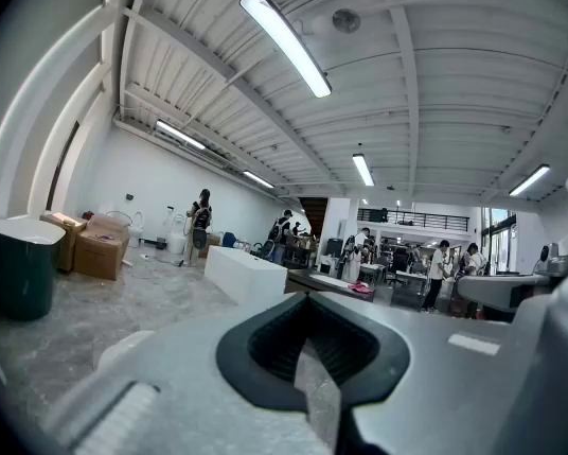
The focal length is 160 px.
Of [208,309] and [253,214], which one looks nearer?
[208,309]

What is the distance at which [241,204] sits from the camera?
5.643 metres

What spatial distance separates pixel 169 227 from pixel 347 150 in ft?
16.081

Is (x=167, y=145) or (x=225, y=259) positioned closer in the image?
(x=225, y=259)

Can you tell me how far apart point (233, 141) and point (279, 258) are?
300.7 cm

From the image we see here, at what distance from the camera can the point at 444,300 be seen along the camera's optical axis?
8.462 feet

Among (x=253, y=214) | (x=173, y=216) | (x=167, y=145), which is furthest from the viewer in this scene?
(x=253, y=214)

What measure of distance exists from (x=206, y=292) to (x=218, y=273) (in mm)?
444

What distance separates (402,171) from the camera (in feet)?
8.849

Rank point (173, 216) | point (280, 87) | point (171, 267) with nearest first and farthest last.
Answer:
point (280, 87) < point (171, 267) < point (173, 216)

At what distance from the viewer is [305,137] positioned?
2.676 meters

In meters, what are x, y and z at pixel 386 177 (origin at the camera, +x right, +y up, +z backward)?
(2.370, 1.154, -3.182)

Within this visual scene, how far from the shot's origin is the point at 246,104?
218.6 cm

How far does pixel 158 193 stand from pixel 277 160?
3.328 metres

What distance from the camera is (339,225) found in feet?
18.851

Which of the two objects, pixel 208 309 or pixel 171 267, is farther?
pixel 171 267

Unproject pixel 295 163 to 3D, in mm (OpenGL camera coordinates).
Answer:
(260, 1612, -3874)

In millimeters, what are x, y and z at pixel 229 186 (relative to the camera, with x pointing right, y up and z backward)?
(-1856, 1368, -5243)

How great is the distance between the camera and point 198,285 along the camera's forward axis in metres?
2.433

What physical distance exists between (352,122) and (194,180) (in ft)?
14.515

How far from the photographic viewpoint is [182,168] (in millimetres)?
4113

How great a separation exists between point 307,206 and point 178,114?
494.4 centimetres

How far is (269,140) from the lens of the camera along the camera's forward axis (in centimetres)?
309.6
